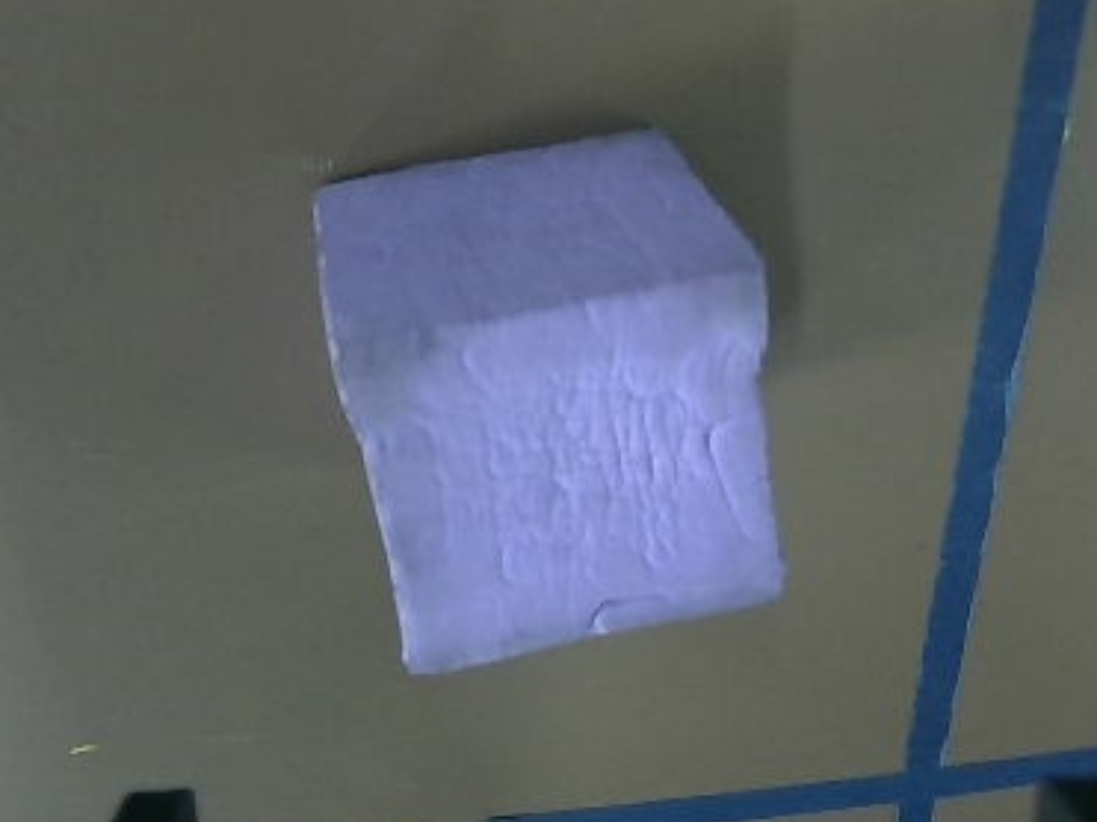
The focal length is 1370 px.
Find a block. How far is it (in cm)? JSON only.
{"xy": [545, 317], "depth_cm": 18.2}
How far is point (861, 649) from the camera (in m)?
0.301
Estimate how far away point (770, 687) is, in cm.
30.2
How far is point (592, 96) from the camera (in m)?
0.233
